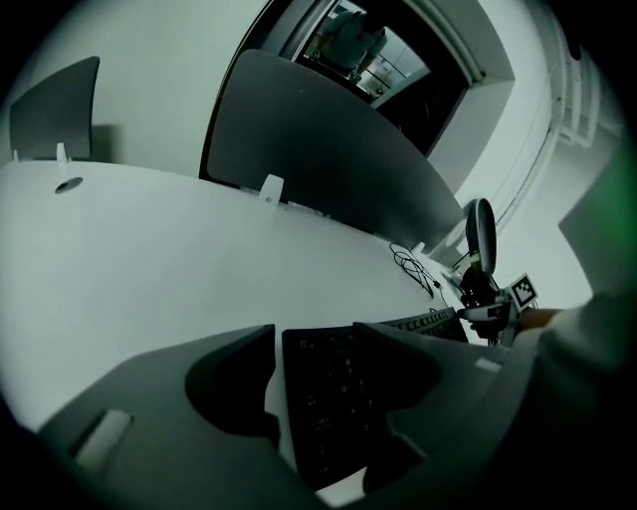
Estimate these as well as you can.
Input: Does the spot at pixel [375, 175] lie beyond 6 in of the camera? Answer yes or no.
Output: yes
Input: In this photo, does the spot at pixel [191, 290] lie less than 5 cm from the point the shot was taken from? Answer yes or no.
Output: no
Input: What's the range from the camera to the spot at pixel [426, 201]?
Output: 37.5 cm
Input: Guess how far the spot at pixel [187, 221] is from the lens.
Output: 17.1 cm
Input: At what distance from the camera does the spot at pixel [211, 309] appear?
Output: 11.8 cm
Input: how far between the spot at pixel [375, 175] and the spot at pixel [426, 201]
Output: 20.8 cm
